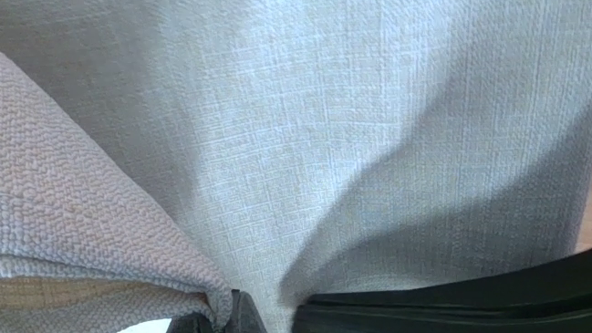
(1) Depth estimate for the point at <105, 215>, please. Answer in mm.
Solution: approximately 110 millimeters
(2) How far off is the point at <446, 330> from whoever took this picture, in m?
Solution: approximately 0.154 meters
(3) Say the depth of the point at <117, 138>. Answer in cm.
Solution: approximately 15.9 centimeters
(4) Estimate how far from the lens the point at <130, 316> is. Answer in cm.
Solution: approximately 11.8 centimeters
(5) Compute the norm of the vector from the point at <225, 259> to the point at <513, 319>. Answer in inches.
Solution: approximately 3.3 inches
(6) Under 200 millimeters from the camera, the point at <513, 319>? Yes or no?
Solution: yes
